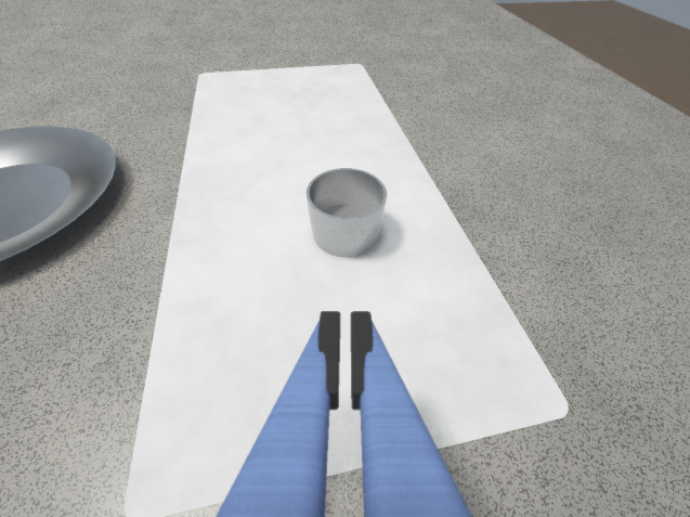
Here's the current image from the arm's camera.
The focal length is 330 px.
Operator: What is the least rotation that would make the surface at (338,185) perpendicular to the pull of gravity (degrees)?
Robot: 87 degrees
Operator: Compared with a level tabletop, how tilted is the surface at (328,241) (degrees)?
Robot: 85 degrees
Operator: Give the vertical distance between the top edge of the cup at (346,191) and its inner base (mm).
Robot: 32 millimetres
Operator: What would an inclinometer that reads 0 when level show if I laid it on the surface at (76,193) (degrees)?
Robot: 22 degrees
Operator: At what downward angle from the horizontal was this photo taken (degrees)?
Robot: 50 degrees
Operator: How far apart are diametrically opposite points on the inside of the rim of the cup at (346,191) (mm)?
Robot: 51 millimetres
